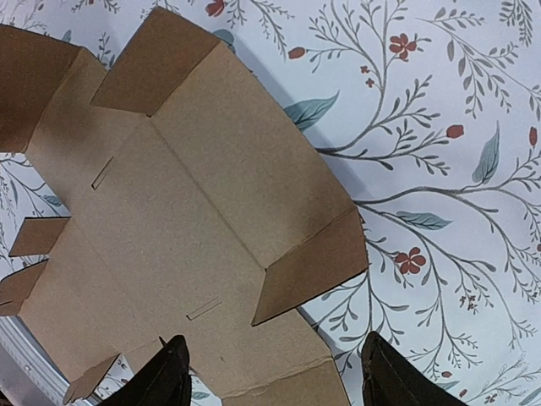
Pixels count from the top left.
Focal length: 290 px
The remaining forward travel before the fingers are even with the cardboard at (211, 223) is 7.1 centimeters.
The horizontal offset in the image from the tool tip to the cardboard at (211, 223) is 3.3 centimeters to the left.
